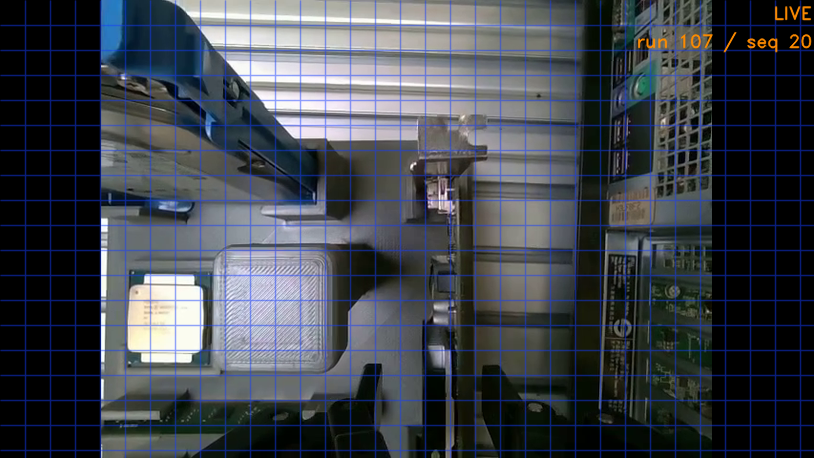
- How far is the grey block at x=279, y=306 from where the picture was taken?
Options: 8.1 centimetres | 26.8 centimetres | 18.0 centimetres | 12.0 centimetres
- 8.1 centimetres
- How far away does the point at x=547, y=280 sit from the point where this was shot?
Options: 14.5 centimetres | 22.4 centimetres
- 22.4 centimetres
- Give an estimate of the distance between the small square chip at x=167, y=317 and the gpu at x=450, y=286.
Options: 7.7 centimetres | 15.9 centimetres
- 15.9 centimetres
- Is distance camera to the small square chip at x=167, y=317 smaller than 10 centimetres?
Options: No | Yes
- No
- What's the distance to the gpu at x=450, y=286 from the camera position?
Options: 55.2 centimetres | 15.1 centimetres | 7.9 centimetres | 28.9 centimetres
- 15.1 centimetres
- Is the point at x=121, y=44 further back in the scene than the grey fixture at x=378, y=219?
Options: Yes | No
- No
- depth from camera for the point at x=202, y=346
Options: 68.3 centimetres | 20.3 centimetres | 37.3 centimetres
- 20.3 centimetres
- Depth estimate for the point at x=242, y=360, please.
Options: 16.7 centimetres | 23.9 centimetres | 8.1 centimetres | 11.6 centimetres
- 8.1 centimetres
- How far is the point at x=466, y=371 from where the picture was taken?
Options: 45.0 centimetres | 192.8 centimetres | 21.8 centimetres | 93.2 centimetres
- 21.8 centimetres
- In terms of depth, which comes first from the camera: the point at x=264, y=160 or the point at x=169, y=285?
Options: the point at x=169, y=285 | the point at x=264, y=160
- the point at x=264, y=160
